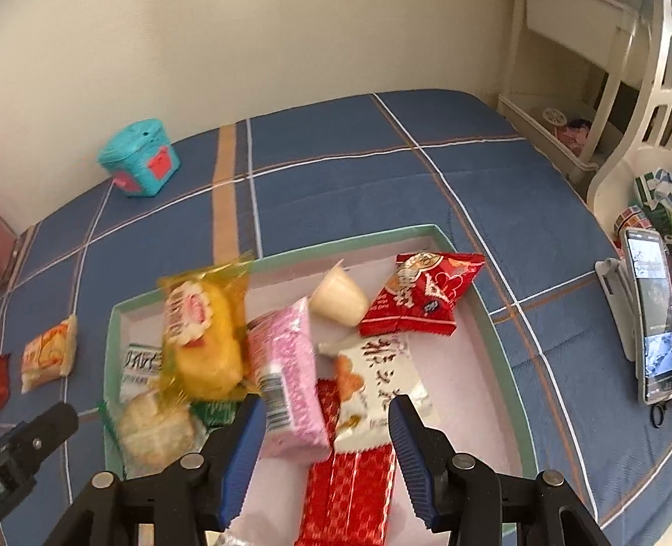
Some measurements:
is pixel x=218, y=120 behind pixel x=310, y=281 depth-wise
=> yes
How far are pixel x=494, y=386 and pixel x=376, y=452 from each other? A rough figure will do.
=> 9 centimetres
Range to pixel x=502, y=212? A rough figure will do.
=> 29 centimetres
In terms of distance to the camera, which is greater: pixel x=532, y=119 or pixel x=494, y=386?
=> pixel x=532, y=119
